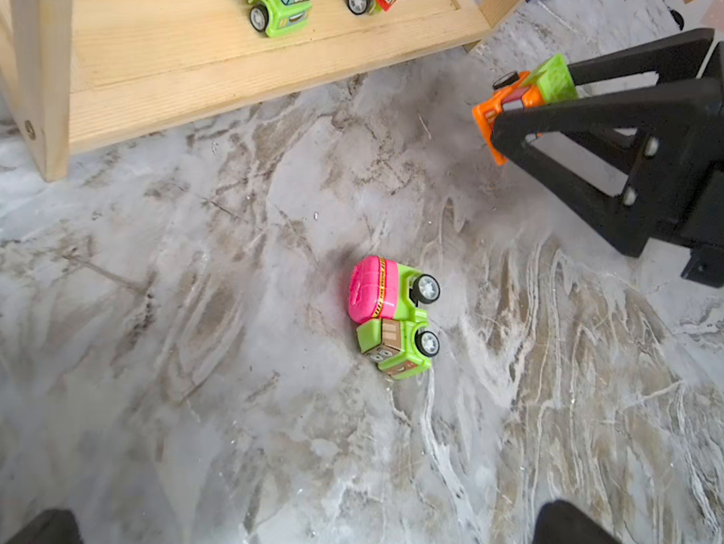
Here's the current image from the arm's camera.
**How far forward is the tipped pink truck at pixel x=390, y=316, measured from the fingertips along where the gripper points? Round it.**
0.12 m

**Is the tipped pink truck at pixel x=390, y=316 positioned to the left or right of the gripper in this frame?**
Right

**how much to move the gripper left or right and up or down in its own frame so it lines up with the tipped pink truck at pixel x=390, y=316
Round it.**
Right 0.04 m and down 0.03 m

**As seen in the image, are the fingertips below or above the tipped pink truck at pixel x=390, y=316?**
Below

